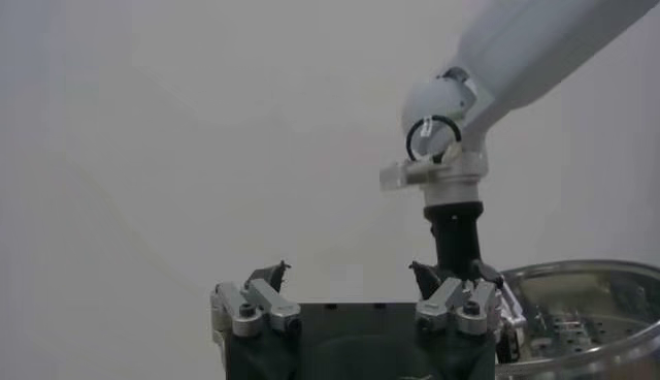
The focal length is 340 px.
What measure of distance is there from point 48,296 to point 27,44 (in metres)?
0.470

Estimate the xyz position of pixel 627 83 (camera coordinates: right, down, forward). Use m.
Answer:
(0.632, -0.231, 0.718)

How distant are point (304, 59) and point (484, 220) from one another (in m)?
0.481

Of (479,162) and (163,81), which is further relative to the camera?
(163,81)

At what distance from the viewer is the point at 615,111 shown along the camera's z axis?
2.334 ft

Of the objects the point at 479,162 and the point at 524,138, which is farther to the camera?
the point at 524,138

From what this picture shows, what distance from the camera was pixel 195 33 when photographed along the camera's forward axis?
65.3cm

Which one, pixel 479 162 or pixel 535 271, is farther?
pixel 535 271

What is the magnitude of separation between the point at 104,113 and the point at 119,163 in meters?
0.100

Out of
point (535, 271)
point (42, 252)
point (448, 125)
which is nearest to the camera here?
point (448, 125)

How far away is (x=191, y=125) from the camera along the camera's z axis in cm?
64.7

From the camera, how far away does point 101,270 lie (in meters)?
0.630

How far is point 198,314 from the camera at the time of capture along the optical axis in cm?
63.9

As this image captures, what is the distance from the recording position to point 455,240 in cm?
38.0

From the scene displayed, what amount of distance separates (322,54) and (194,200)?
37.9 centimetres

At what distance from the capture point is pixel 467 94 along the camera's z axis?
0.335 metres

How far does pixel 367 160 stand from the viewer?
0.670 meters

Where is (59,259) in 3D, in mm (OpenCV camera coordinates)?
(-507, 127, 625)

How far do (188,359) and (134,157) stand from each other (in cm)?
39.5

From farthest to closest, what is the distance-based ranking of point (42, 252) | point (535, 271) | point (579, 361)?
1. point (42, 252)
2. point (535, 271)
3. point (579, 361)

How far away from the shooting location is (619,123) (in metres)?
0.710

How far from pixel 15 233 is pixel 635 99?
1.263 metres

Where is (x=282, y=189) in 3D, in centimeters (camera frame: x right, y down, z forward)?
(-9.6, -0.4, 65.6)
